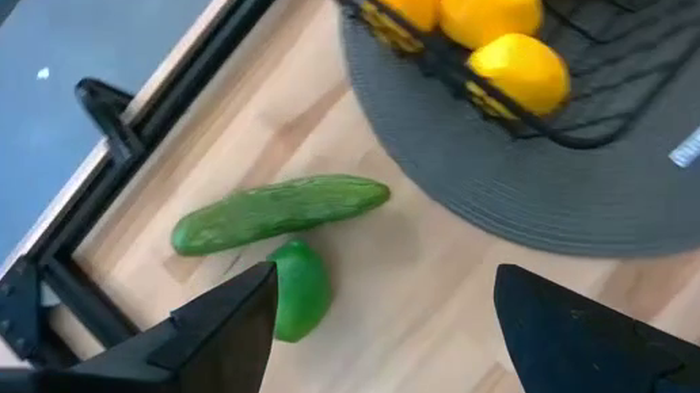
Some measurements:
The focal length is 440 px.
distance camera to the point at (156, 267) ... 35.4cm
camera depth of the cucumber @ (280, 214) ... 30.2cm
the small green fruit @ (301, 290) observed depth ... 28.9cm
the cucumber @ (280, 214) to the small green fruit @ (301, 290) dist ... 5.4cm
the point at (605, 57) distance from the point at (508, 273) ... 27.1cm
the point at (605, 57) or the point at (48, 138) in front ... the point at (605, 57)
lens-to-point at (678, 315) distance ... 27.9cm
the point at (508, 273) observed depth ... 10.2cm
